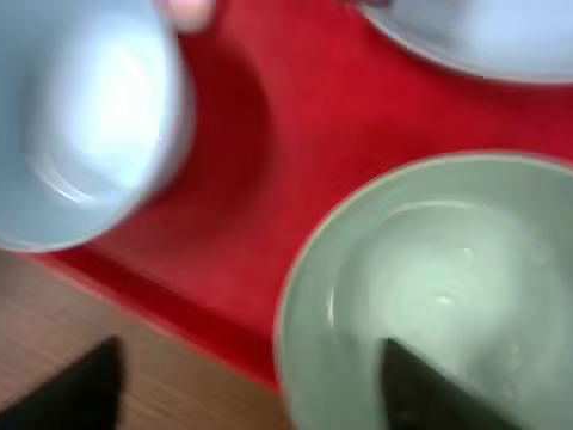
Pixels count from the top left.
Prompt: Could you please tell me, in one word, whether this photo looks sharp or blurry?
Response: Blurry

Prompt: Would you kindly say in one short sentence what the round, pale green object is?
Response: It is a bowl.

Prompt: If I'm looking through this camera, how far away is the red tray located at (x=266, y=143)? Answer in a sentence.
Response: The red tray located at (x=266, y=143) has a depth from the camera of 16.5 cm.

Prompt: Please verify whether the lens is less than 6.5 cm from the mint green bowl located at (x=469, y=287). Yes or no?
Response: no

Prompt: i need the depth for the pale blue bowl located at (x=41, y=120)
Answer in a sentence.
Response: Relative to the camera, the pale blue bowl located at (x=41, y=120) sits at a depth of 17.5 cm.

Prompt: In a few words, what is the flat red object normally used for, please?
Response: Carrying or holding items

